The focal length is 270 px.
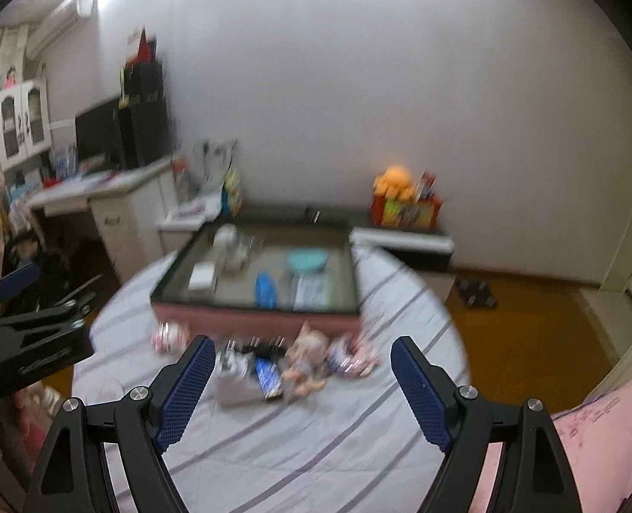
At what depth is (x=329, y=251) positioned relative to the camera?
0.493 m

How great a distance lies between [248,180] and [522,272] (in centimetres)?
204.3

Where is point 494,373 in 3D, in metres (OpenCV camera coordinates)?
(0.876, 0.546, 0.978)

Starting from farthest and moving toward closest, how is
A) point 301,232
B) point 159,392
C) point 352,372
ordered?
point 301,232, point 352,372, point 159,392

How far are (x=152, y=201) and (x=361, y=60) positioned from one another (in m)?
1.238

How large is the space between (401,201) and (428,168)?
32.1 centimetres

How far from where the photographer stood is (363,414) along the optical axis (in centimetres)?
23.8

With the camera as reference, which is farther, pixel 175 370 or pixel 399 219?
pixel 399 219

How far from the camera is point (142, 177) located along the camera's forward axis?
39.45 inches

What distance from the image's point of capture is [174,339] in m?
0.284

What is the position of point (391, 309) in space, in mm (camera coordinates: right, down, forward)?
(111, 76, 373)

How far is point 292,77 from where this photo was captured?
3.579ft

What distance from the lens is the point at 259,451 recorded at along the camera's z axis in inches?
7.86

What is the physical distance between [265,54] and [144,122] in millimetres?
688

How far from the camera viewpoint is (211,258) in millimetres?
464

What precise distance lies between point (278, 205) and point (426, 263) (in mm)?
839

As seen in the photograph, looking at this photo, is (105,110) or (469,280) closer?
(105,110)

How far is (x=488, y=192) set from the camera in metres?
1.313

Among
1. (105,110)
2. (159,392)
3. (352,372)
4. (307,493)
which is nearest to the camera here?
(159,392)

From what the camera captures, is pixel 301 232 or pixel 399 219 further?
pixel 399 219

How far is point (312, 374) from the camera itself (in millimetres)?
268

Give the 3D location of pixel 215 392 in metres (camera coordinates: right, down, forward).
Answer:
(-0.098, 0.134, 0.223)

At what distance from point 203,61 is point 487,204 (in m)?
1.808
